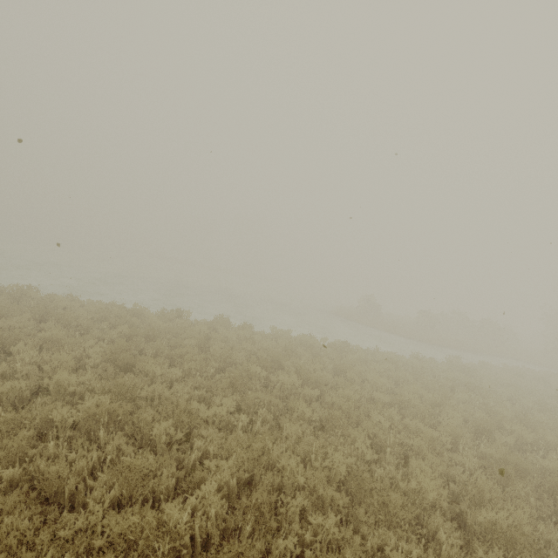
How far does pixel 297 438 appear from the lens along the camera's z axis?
5582 mm

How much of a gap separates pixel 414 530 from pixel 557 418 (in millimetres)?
9392

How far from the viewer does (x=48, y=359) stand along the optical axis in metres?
6.41

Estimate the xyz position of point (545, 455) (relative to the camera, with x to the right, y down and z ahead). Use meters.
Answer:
(6.53, 4.33, 6.84)

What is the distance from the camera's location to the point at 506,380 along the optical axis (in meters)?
13.7

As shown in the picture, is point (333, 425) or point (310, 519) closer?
point (310, 519)

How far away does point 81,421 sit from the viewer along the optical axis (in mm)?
4793

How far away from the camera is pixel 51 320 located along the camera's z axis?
9.01 metres

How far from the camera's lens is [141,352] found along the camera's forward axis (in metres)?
8.98

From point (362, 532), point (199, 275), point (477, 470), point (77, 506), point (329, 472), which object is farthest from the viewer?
point (199, 275)

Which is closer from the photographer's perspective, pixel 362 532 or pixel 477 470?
pixel 362 532

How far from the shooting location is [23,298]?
10883mm

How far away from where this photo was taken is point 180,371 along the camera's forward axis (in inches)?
296

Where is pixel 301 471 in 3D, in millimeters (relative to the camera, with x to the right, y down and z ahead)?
(357, 3087, 4480)

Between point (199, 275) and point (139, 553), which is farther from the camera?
point (199, 275)

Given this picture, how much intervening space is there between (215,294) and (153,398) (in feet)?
68.1

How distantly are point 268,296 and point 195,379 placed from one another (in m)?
26.7

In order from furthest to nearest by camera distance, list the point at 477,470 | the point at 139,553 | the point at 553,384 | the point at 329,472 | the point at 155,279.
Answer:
1. the point at 155,279
2. the point at 553,384
3. the point at 477,470
4. the point at 329,472
5. the point at 139,553
